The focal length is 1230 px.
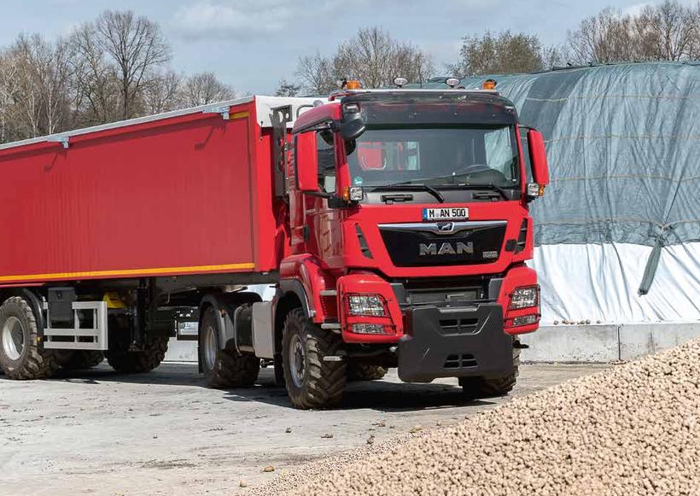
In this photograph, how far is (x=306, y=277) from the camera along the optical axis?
13452mm

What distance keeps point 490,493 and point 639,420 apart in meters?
1.07

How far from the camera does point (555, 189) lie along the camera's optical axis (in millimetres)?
25371

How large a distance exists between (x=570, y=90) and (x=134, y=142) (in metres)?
12.0

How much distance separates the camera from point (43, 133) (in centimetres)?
7847

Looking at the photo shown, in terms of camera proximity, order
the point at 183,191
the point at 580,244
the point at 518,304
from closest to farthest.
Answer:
the point at 518,304, the point at 183,191, the point at 580,244

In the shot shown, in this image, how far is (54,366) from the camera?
1953cm

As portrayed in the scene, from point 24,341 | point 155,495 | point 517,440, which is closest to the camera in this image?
point 517,440

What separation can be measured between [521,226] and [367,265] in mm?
1857

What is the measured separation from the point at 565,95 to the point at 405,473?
19.9 metres

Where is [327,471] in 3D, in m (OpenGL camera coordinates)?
(-0.16, -1.58, -8.67)

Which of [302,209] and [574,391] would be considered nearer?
[574,391]

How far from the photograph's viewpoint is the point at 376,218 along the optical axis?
12.8 metres

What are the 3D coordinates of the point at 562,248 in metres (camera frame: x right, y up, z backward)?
(4.20, -0.02, -24.36)

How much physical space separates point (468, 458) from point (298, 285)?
6.54 meters

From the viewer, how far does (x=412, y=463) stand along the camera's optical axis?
7.58m

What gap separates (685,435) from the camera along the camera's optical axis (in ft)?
22.8

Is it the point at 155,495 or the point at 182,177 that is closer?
the point at 155,495

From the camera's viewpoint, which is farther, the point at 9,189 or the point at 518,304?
the point at 9,189

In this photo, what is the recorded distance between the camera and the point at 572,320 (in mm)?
23163

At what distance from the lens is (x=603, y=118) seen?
2564 centimetres

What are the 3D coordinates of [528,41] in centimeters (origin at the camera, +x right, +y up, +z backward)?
(864, 998, -5974)

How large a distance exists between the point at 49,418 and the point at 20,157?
6.90 m
